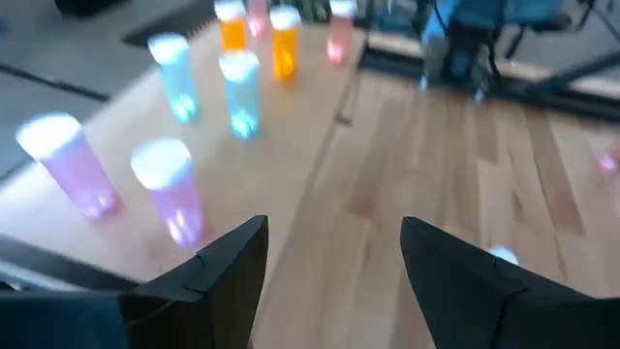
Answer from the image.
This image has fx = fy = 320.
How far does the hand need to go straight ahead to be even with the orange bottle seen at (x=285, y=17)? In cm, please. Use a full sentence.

Ignoring sideways offset, the orange bottle seen at (x=285, y=17) is ahead of the fingertips along the approach axis by 23.0 cm.

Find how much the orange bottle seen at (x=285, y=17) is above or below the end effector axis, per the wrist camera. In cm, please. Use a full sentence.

The up/down move of the end effector in its own frame that lines it up with the orange bottle seen at (x=285, y=17) is 9.6 cm up.

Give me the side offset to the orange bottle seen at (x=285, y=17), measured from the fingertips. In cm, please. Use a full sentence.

The horizontal offset in the image from the tool tip to the orange bottle seen at (x=285, y=17) is 3.6 cm to the left.

